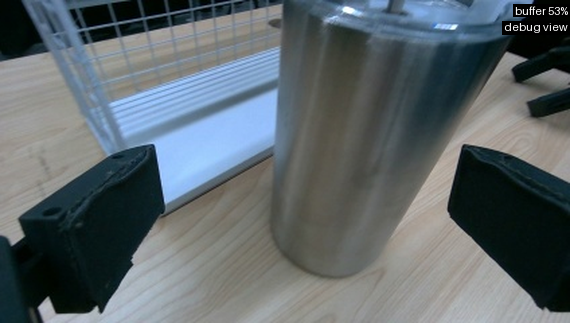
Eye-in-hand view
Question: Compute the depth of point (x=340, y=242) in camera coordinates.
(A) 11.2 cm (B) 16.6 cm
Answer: B

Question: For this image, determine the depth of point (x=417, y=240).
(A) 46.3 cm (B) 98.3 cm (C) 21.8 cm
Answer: C

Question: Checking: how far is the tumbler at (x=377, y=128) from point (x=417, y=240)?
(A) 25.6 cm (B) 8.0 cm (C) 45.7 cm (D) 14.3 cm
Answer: D

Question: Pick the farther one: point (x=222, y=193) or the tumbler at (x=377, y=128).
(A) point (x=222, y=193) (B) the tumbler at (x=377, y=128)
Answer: A

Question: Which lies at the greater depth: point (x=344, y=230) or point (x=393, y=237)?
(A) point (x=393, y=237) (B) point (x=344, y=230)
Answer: A

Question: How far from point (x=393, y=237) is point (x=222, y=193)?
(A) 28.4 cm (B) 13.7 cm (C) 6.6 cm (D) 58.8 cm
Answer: B

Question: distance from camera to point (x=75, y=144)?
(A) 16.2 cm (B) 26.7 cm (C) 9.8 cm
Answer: B

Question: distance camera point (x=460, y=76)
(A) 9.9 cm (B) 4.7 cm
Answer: A

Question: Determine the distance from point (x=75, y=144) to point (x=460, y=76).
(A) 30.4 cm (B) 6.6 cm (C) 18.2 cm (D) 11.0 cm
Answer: A

